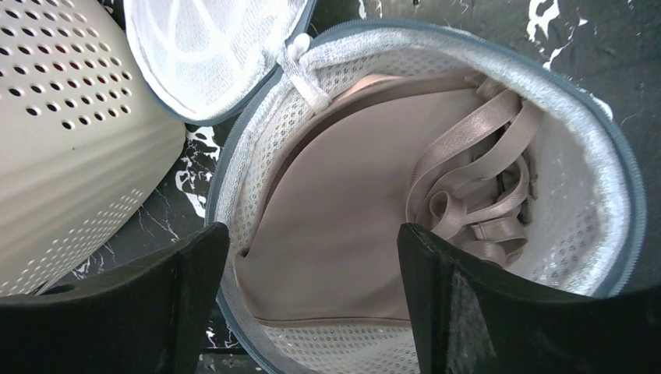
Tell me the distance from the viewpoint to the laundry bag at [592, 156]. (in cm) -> It's 11.0 centimetres away.
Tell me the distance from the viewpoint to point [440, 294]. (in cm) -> It's 9.6 centimetres away.
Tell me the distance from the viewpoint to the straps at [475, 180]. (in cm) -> It's 15.4 centimetres away.
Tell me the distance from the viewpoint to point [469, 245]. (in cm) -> It's 16.4 centimetres away.
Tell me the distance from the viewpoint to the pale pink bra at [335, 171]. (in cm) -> It's 15.5 centimetres away.
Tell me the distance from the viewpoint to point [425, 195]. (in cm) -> It's 16.1 centimetres away.
